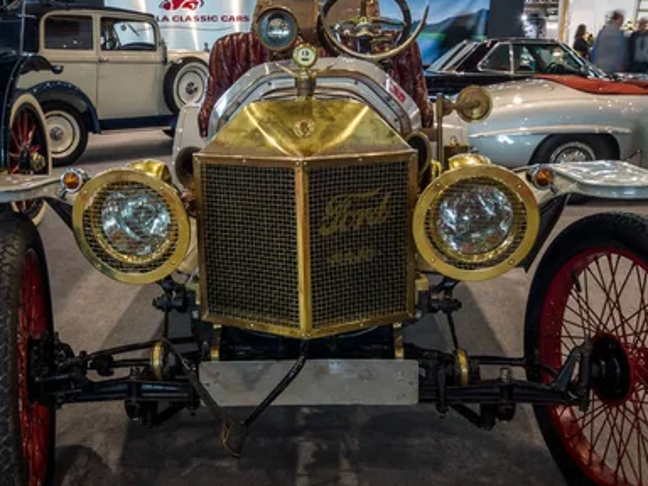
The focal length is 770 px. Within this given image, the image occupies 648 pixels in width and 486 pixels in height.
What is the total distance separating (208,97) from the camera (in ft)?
11.4

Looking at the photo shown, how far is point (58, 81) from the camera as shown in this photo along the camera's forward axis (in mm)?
7858

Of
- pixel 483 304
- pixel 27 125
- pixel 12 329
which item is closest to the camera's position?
pixel 12 329

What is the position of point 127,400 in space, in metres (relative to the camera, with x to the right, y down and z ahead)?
(-0.51, 0.41, 1.96)

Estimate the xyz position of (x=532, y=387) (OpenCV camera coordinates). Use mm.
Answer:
(532, 369, 1947)

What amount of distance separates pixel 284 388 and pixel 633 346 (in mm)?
928

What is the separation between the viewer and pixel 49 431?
2.22 metres

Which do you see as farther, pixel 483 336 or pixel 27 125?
pixel 27 125

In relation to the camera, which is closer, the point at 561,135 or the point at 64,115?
the point at 561,135

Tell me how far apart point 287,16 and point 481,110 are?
715 millimetres

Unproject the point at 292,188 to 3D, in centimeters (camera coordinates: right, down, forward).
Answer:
(-7, -13, 184)

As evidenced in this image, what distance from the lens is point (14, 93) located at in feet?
15.5

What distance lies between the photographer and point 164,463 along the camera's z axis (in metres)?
2.32

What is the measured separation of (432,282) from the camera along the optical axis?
165 inches

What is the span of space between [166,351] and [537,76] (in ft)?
18.3

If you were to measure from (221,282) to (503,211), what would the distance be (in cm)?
75

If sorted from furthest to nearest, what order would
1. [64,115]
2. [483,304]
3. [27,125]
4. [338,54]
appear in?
[64,115], [27,125], [483,304], [338,54]

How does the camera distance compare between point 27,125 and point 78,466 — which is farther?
point 27,125

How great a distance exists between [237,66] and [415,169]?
1714mm

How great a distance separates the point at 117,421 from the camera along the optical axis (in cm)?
261

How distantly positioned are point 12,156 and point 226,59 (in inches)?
89.4

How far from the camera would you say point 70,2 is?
8.90 metres

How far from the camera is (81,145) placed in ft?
26.4
